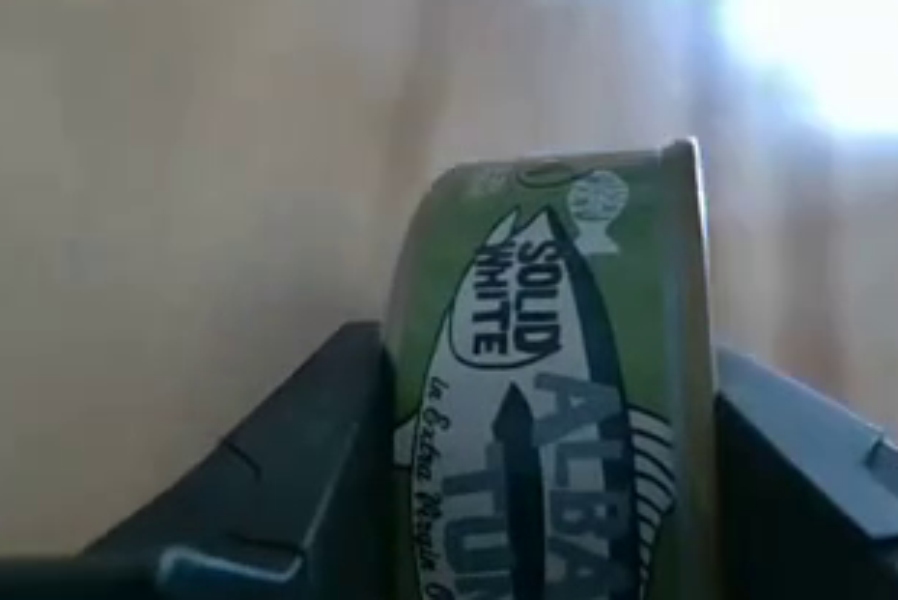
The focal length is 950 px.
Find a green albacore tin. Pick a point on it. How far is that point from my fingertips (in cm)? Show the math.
Where the fingertips would meet: at (543, 365), depth ≈ 10.9 cm
Green albacore tin: at (554, 450), depth ≈ 8.1 cm
Forward = object depth − fingertip depth = 8.1 − 10.9 = -2.8 cm
Right of the fingertips ≈ -0.2 cm
Down from the fingertips ≈ 0.3 cm
Total distance = √(forward² + right² + down²) = √((-2.8)² + (-0.2)² + 0.3²) = 2.8 cm
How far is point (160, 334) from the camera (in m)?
0.134
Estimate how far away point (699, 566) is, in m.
0.078
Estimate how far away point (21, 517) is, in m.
0.114
